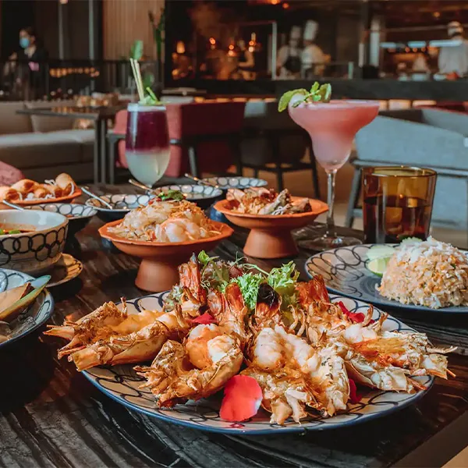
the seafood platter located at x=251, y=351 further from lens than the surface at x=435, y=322 No.
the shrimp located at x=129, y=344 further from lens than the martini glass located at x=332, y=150 No.
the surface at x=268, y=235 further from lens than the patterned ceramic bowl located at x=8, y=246 Yes.
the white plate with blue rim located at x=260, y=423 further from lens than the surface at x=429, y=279 No.
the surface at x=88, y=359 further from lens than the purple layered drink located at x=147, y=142 No.
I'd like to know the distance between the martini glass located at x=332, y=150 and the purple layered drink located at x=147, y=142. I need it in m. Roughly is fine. Roughly 0.27 meters in a straight line.
